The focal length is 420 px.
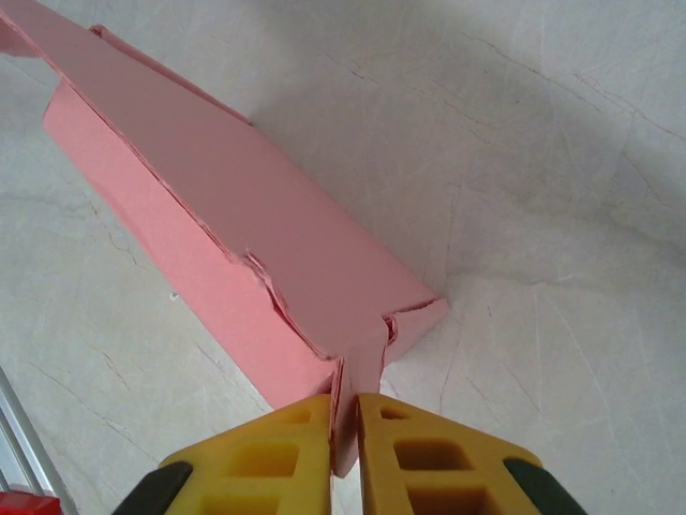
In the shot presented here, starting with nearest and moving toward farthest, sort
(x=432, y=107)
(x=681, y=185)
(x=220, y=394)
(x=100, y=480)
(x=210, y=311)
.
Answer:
(x=210, y=311), (x=681, y=185), (x=432, y=107), (x=220, y=394), (x=100, y=480)

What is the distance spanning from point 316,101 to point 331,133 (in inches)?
0.82

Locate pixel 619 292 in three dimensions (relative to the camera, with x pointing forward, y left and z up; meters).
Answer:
(0.174, -0.117, -0.014)

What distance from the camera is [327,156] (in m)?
0.225

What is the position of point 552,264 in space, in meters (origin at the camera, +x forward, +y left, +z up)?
(0.184, -0.094, -0.002)

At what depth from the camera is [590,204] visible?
7.06 inches

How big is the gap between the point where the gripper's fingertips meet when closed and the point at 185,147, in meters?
0.085

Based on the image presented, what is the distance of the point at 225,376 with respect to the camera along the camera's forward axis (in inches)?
9.62

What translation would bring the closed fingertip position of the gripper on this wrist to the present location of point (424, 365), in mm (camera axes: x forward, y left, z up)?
(110, -40, -16)

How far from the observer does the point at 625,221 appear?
6.87 inches

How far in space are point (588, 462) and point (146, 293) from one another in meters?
0.255

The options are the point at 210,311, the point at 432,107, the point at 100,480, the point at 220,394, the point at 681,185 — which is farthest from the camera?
the point at 100,480

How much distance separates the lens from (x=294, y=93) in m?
0.234

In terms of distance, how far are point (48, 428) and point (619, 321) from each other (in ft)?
1.182

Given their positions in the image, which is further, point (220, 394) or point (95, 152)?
point (220, 394)

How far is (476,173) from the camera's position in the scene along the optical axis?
0.646 ft

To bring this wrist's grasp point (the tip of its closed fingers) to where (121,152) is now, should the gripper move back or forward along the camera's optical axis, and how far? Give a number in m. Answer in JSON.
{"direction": "forward", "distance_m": 0.038}

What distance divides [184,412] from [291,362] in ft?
0.597

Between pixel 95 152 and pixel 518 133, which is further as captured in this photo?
pixel 518 133

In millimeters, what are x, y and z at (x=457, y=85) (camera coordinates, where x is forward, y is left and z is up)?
(201, -57, 83)

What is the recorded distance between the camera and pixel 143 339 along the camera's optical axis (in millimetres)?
268

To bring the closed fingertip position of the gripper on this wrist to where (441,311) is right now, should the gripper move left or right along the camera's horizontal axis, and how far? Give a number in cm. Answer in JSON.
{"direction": "right", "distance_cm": 4.7}

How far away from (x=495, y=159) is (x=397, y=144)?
4.8 cm

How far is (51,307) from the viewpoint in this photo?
30.1 centimetres

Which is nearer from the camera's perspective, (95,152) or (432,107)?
(95,152)

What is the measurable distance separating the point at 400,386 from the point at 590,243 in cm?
10.8

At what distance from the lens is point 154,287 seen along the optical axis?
266mm
